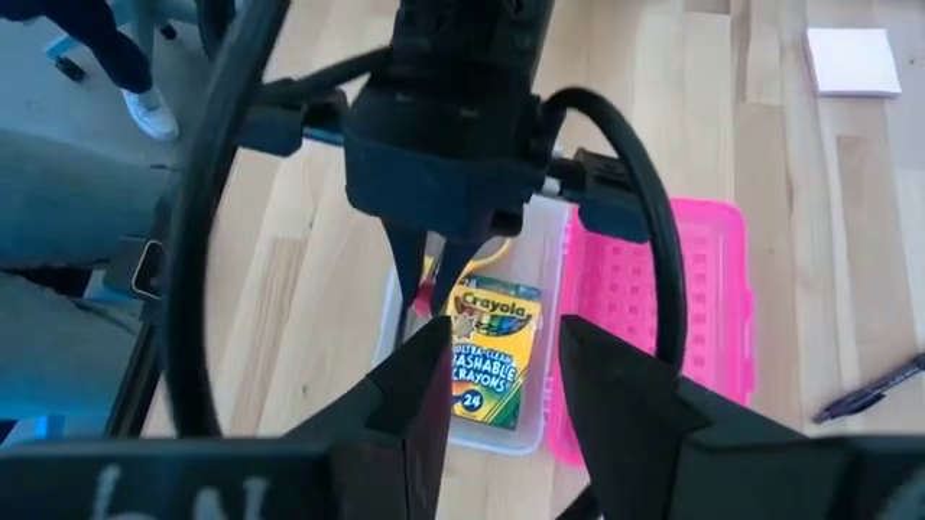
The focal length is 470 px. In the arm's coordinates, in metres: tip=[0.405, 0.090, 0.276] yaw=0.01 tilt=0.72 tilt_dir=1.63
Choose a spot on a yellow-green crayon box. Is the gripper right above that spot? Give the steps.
Yellow-green crayon box: pixel (496, 305)
Going straight down, the gripper lands at: (492, 405)
Error right in the picture ≈ 0.004 m
Error up in the picture ≈ 0.075 m
Picture right, in the arm's axes = (cos(yaw), sin(yaw)) = (cos(0.01), sin(0.01)) = (1.000, 0.010)
Picture up, in the arm's axes = (-sin(yaw), cos(yaw)) = (-0.010, 1.000)
Move = error right × picture right + error up × picture up = 0.004 × (1.000, 0.010) + 0.075 × (-0.010, 1.000) = (0.003, 0.075) m
New position = tip + move = (0.405, 0.090) + (0.003, 0.075) = (0.408, 0.165) m
Length of the move = √(0.003² + 0.075²) = 0.075 m
Lined up (within 0.02 m)? 0.075 ≥ 0.02, so no
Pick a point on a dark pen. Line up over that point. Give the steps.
Dark pen: pixel (862, 397)
Going straight down, the gripper lands at: (492, 405)
Error right in the picture ≈ 0.293 m
Error up in the picture ≈ 0.007 m
Picture right, in the arm's axes = (cos(yaw), sin(yaw)) = (cos(0.01), sin(0.01)) = (1.000, 0.010)
Picture up, in the arm's axes = (-sin(yaw), cos(yaw)) = (-0.010, 1.000)
Move = error right × picture right + error up × picture up = 0.293 × (1.000, 0.010) + 0.007 × (-0.010, 1.000) = (0.293, 0.010) m
New position = tip + move = (0.405, 0.090) + (0.293, 0.010) = (0.698, 0.100) m
Length of the move = √(0.293² + 0.010²) = 0.293 m
Lined up before the move (within 0.02 m)? 0.293 ≥ 0.02, so no
